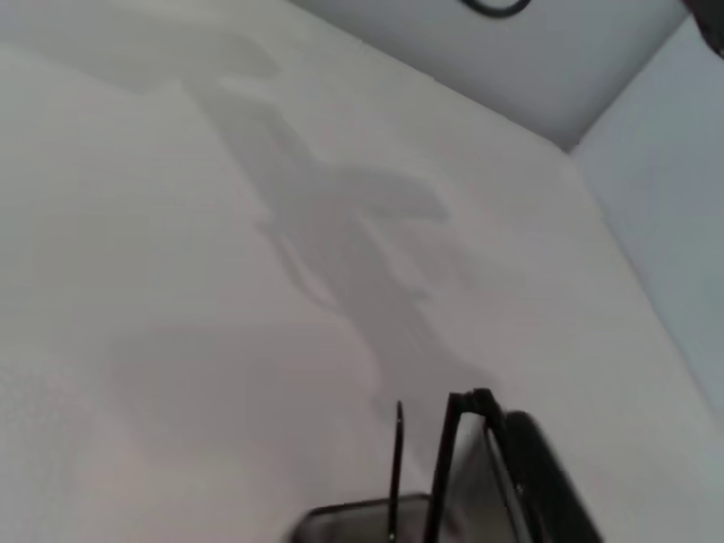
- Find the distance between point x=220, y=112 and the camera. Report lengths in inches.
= 14.5
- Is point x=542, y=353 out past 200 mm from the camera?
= Yes.
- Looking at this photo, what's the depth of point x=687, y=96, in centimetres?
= 54.3
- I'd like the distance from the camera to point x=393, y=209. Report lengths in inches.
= 15.8
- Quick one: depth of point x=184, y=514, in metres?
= 0.209
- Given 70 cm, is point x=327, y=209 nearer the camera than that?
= Yes.
